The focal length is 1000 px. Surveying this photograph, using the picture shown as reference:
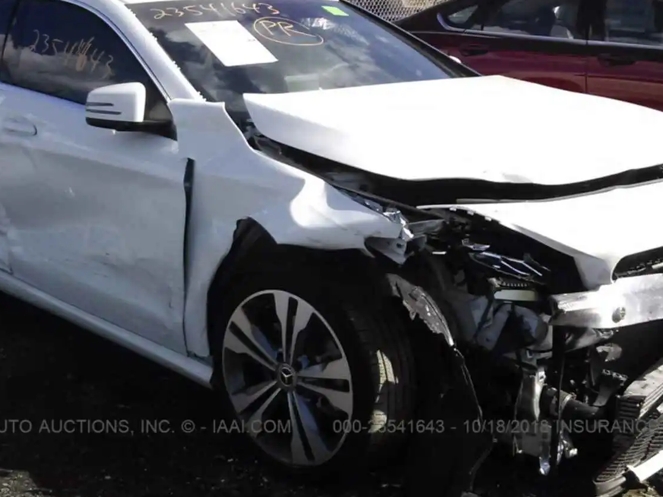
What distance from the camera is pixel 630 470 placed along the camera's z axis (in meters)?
2.90

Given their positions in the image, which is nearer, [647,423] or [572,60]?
[647,423]

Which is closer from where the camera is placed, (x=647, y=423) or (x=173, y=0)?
(x=647, y=423)

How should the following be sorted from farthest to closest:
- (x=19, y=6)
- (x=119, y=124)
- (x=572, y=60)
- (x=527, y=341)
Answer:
(x=572, y=60), (x=19, y=6), (x=119, y=124), (x=527, y=341)

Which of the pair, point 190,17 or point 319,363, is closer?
point 319,363

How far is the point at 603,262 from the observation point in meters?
2.75

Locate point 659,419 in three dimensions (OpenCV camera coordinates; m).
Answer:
(0.98, 0.51, 3.03)

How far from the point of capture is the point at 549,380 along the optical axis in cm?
286

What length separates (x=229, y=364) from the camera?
344 centimetres

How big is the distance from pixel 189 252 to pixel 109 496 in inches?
33.8

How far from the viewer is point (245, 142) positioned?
336 cm

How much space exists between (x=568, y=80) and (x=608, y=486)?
453cm

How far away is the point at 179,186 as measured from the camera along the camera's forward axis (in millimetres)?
3483

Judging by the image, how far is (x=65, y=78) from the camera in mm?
4065

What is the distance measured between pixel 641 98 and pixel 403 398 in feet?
14.2

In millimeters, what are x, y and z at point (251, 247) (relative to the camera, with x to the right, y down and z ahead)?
(-267, -3, 3308)

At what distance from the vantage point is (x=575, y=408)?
2.86 m

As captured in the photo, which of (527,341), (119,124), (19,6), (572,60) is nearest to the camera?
(527,341)

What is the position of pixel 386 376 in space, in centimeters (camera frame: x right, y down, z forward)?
(17, 39, 303)

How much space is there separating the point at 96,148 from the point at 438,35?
14.5 ft

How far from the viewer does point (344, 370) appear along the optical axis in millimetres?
3096

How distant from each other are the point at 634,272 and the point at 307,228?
0.97 metres

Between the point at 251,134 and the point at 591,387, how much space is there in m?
1.40
